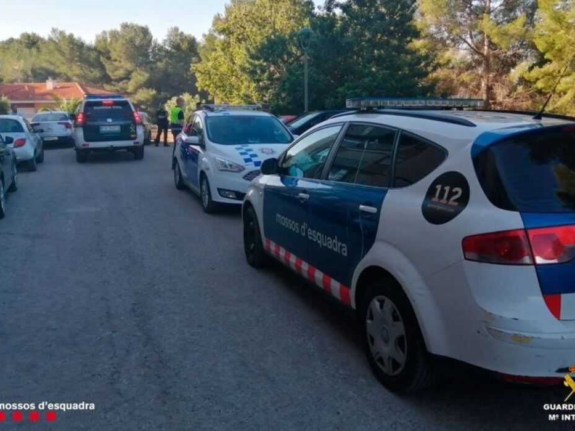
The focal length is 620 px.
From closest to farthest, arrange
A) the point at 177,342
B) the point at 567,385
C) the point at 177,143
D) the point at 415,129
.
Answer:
the point at 567,385 → the point at 415,129 → the point at 177,342 → the point at 177,143

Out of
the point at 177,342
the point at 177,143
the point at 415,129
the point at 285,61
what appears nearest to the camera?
the point at 415,129

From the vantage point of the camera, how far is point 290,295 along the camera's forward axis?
609 cm

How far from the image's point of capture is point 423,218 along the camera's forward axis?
3628 mm

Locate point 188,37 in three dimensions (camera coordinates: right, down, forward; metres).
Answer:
(-12.41, -22.39, 78.18)

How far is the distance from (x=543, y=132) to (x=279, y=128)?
7.72 metres

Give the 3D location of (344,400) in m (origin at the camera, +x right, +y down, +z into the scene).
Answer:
(0.36, 1.18, 3.94)

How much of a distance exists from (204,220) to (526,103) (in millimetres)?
23204

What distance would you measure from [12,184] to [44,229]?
3.73 metres

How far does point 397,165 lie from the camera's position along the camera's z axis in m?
4.12

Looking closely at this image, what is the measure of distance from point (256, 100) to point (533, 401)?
24792 millimetres

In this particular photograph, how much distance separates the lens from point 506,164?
3.35 m

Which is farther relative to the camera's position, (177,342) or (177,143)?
(177,143)

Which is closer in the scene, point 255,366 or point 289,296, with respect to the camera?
point 255,366

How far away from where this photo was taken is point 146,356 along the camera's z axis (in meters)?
4.66

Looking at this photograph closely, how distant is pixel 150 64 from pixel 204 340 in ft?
240

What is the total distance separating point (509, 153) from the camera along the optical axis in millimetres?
3383

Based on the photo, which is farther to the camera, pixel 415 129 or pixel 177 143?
pixel 177 143

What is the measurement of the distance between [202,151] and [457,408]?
7.36 m

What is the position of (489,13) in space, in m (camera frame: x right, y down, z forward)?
(9.68, -9.70, 29.43)

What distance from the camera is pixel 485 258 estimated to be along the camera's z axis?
10.5 ft

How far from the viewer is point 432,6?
1178 inches

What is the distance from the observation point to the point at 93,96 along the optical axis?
1873 centimetres
